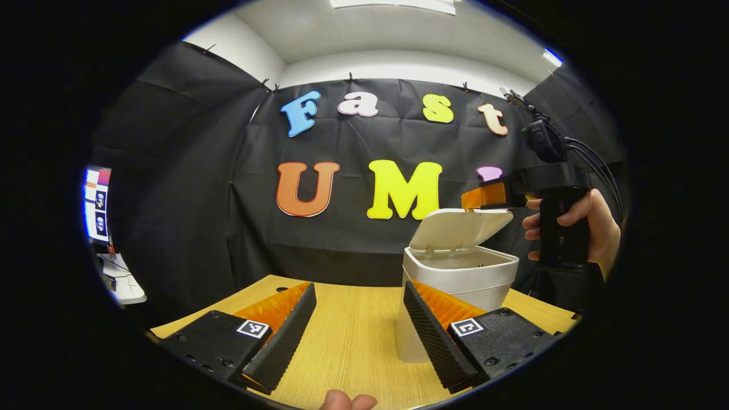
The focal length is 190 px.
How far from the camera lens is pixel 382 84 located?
83.8cm

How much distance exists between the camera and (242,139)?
2.442 feet

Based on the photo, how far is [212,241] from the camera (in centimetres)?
58.0

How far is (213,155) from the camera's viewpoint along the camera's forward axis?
1.915 ft

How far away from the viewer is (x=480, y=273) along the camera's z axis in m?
0.192

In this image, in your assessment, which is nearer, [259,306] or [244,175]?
[259,306]

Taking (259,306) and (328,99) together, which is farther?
(328,99)

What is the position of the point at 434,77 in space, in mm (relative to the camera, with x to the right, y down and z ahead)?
(479, -981, 836)

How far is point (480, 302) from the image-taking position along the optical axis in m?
0.191

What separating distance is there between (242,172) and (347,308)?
2.653ft

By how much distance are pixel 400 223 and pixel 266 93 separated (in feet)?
3.913

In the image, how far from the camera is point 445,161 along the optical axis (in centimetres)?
76.9

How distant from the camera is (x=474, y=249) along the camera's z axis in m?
0.367

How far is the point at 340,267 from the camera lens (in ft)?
2.383

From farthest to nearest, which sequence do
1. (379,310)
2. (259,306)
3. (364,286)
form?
(364,286) → (379,310) → (259,306)

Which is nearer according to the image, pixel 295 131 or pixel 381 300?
pixel 381 300

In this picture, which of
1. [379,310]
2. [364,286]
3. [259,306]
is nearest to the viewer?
[259,306]

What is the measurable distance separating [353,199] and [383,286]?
0.448 metres

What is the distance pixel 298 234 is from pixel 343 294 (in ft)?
1.122

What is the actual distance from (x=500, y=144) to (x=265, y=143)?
1276 millimetres

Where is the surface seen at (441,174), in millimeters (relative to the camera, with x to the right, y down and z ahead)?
(357, -173, 764)

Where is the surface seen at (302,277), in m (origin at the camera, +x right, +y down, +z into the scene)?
(-0.272, 0.353, 0.733)

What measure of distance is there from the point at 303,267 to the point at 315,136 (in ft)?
2.339
